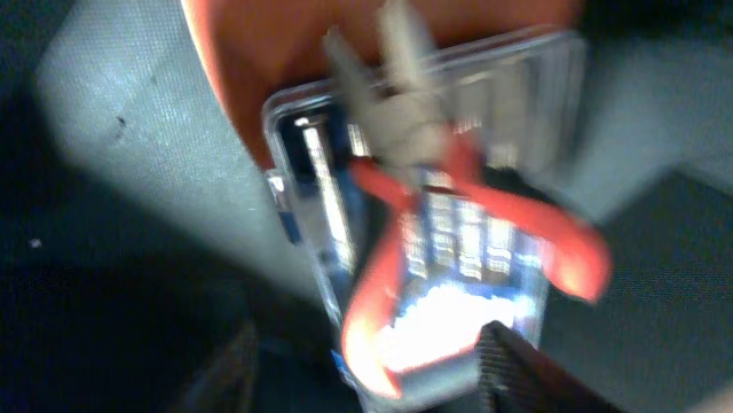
(1) Depth reading at the point at (215,299)?
[a] 6.4 cm
[b] 29.4 cm
[c] 13.7 cm
Solution: c
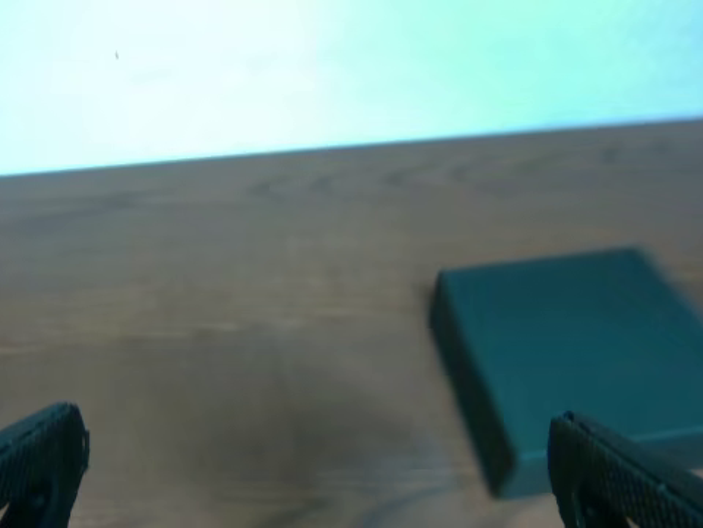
(2) Depth reading at the point at (435,390)?
[a] 44.9 cm
[b] 85.9 cm
[c] 314.3 cm
[d] 164.3 cm
Solution: a
